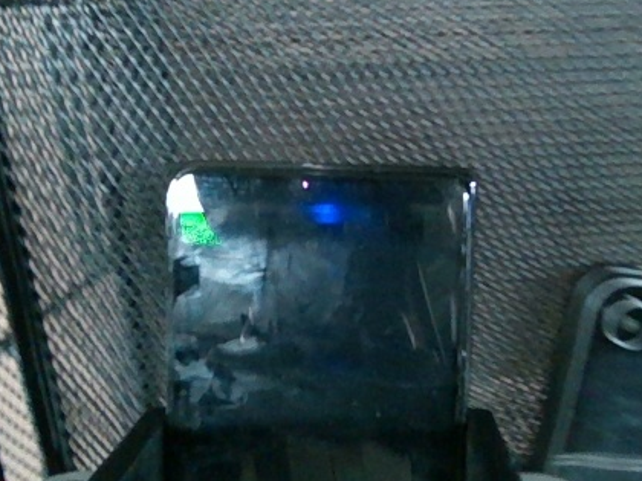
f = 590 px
Tell me if the black phone @ (317, 292) is beyond 9cm from the camera.
[a] Yes
[b] No
[a]
Point (109, 203) — depth?
[a] 21.1cm
[b] 32.3cm
[a]
When you look at this photo, can you tell me which of the two, point (494, 380) or point (308, 429), is positioned farther away from the camera that took it?
[a] point (494, 380)
[b] point (308, 429)
[a]
How far does the camera sit from point (208, 356)?
[a] 23.4cm
[b] 14.4cm
[c] 38.2cm
[d] 8.8cm
[b]
